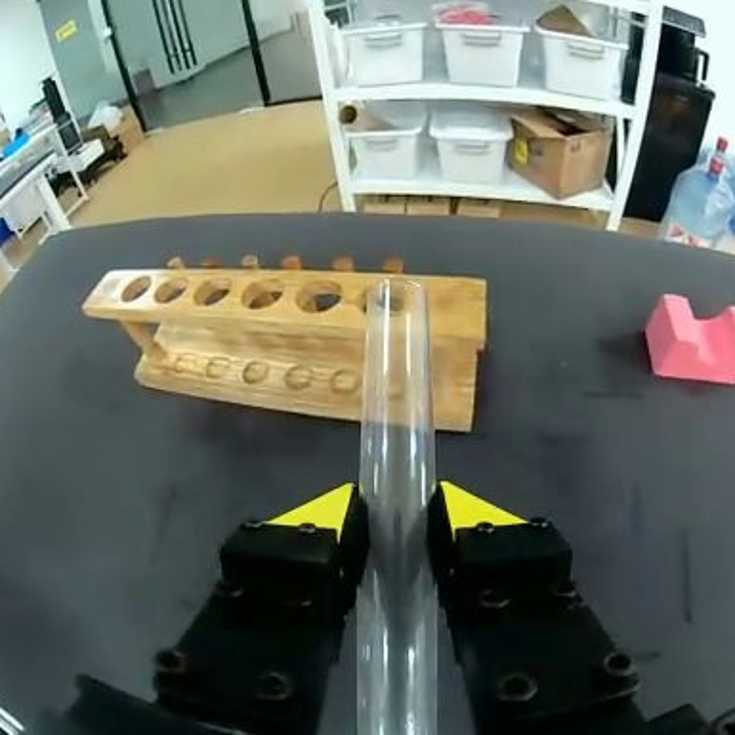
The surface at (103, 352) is 0 mm above the tabletop.
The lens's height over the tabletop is 212 mm.
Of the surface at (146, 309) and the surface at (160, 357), the surface at (146, 309) is higher.
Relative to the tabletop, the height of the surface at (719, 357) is 25 mm.
